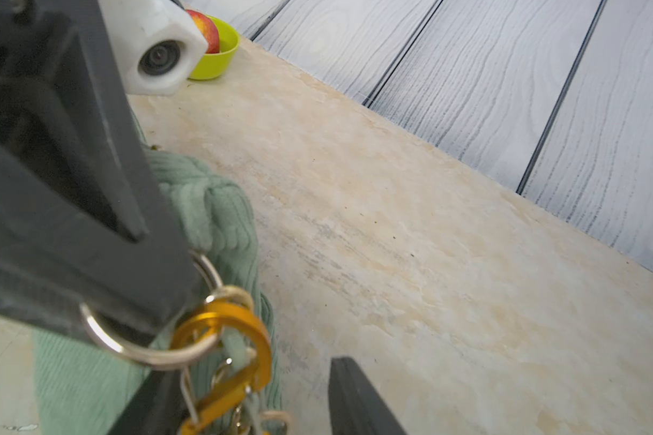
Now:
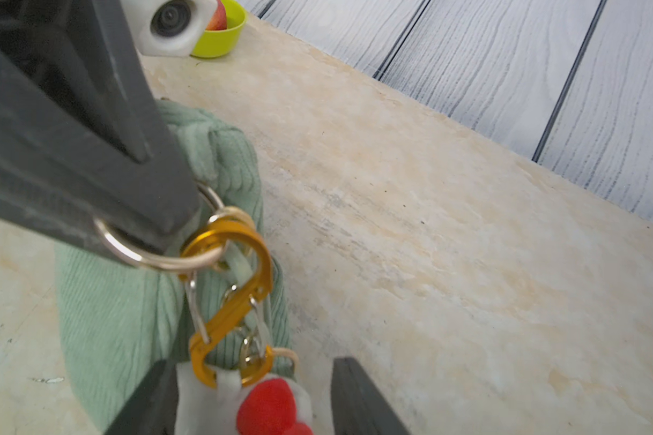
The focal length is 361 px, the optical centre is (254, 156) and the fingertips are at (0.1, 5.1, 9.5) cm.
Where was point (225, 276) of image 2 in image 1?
[219, 352]
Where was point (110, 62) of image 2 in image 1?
[103, 126]
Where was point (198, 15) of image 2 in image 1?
[188, 55]
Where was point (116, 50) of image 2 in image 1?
[109, 112]
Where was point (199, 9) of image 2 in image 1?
[189, 50]
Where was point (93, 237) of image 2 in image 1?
[78, 325]
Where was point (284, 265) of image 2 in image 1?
[274, 299]
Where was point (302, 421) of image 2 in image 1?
out of view
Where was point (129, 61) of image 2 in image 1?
[123, 123]
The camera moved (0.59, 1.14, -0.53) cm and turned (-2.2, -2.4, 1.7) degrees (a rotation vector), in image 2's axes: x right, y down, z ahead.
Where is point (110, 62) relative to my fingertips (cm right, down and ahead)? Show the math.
Same point in image 1: (103, 126)
Lens distortion: small, but non-square pixels can throw off triangulation
Depth ≈ 8.2 cm
Right of the camera = (x − centre x) × depth ÷ focal length = (110 − 254) × 8.2 ÷ 361 = -3.3 cm
Down from the camera = (y − centre y) × depth ÷ focal length = (62 − 156) × 8.2 ÷ 361 = -2.1 cm
Offset = (right, down, depth) − fingertips = (-3.3, -2.1, 8.2) − (0.1, 5.1, 9.5) = (-3.4, -7.2, -1.3) cm
Between the fingers? no
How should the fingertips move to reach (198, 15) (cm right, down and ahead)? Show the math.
Same point in image 1: (188, 55)
Lens distortion: small, but non-square pixels can throw off triangulation
Depth ≈ 14.1 cm
Right of the camera ≈ -2.2 cm
Down from the camera ≈ -5.1 cm
Offset = (right, down, depth) − fingertips = (-2.2, -5.1, 14.1) − (0.1, 5.1, 9.5) = (-2.3, -10.2, 4.6) cm
Between the fingers? no
